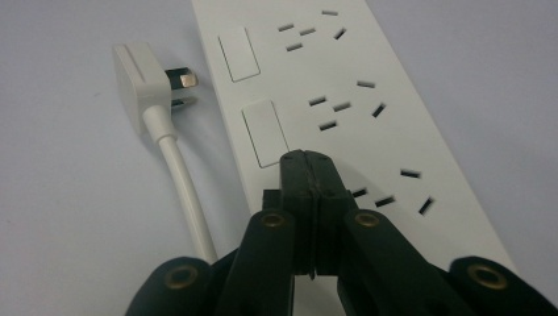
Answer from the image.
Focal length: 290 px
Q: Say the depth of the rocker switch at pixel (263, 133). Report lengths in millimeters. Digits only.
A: 125
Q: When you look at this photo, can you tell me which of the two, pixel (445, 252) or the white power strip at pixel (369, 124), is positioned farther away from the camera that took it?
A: white power strip at pixel (369, 124)
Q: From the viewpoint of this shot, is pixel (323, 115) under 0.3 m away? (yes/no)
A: Yes.
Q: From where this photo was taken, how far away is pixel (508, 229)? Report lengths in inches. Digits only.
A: 4.9
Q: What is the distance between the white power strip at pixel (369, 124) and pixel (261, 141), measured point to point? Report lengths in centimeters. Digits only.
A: 4.7
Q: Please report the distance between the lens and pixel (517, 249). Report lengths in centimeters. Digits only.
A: 12.2
